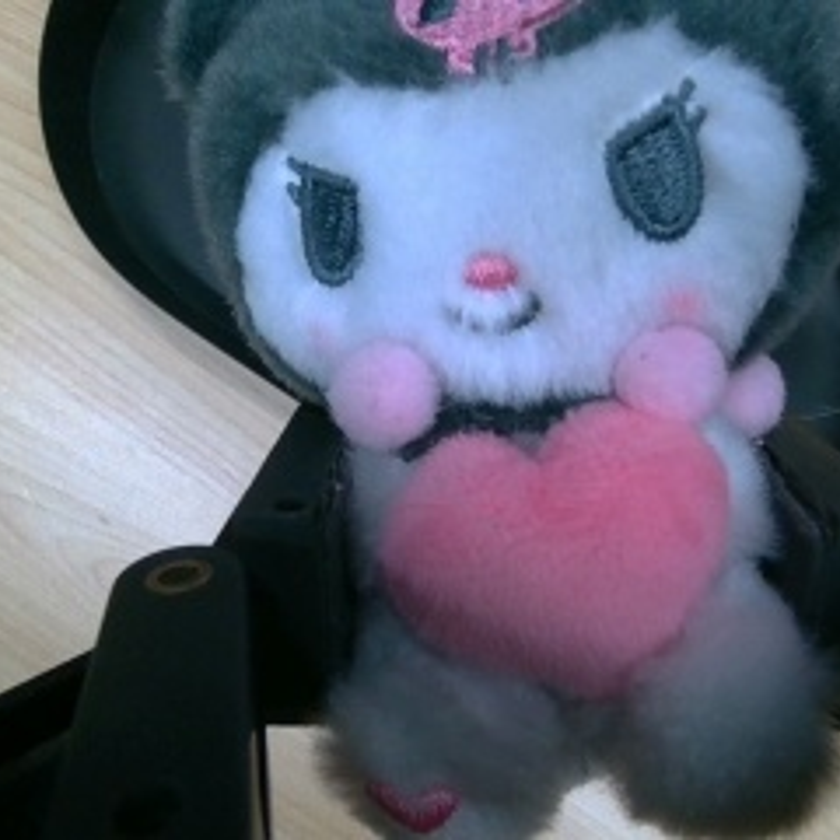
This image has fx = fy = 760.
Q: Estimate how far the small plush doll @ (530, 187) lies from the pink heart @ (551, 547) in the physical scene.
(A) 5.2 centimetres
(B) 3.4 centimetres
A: B
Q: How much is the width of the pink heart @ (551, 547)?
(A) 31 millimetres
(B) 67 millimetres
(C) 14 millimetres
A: A
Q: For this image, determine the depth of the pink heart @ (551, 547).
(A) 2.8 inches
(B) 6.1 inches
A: A
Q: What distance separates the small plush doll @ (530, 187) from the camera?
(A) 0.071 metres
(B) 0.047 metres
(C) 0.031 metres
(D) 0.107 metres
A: A
